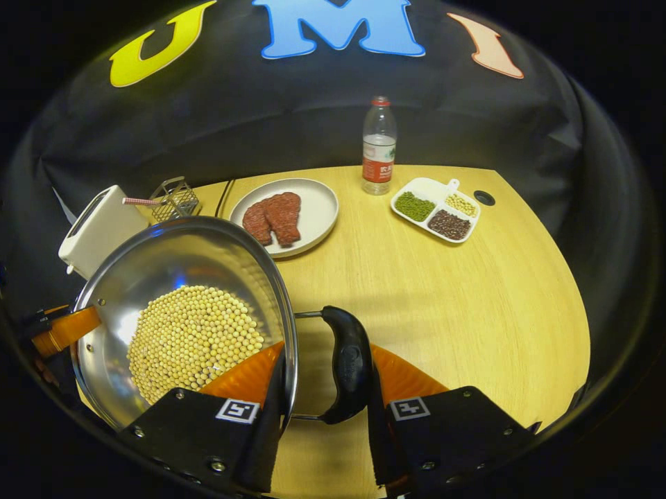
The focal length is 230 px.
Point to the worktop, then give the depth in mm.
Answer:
(443,291), 294 mm

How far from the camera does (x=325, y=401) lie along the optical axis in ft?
0.67

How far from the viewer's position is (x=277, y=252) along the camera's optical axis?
340 mm

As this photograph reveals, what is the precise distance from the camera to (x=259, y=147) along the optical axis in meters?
0.48

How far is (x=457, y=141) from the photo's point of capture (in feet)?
1.49

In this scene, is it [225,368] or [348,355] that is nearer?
[348,355]

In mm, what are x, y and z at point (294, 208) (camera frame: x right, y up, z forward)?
(-72, 89, 411)

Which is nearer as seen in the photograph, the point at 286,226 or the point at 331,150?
the point at 286,226

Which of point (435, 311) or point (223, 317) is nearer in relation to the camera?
point (223, 317)

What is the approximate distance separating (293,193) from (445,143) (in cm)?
41.9

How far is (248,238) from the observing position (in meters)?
0.17

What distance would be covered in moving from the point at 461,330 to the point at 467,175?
1.521ft

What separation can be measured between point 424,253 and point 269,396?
0.33 m

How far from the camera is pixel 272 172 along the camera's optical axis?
21.57 inches

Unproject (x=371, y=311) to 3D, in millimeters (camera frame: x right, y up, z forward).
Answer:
(53, -96, 289)

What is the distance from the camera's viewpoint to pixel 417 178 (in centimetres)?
45.2

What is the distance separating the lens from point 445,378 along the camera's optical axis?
0.21 m

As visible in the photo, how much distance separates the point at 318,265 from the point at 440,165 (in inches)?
18.54
